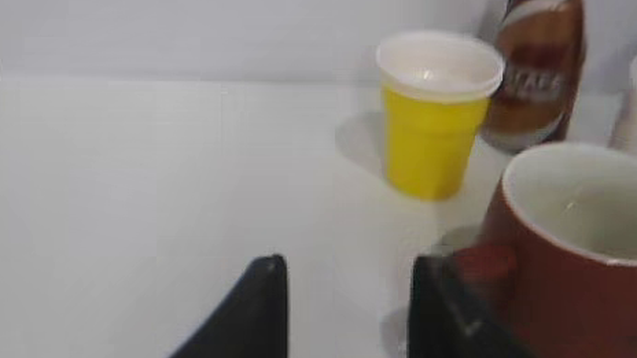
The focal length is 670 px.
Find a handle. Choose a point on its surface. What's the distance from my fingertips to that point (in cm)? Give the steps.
Where the fingertips would meet: pixel (347, 323), depth ≈ 12.0 cm
Handle: pixel (486, 266), depth ≈ 26.3 cm
Ahead = object depth - fingertip depth = 26.3 - 12.0 = 14.3 cm
Right of the fingertips ≈ 5.7 cm
Down from the fingertips ≈ 2.0 cm
Distance = sqrt(ahead^2 + right^2 + down^2) = sqrt(14.3^2 + 5.7^2 + 2.0^2) = 15.5 cm
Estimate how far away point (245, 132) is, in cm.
45.5
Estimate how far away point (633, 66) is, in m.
0.36
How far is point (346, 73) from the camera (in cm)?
51.5
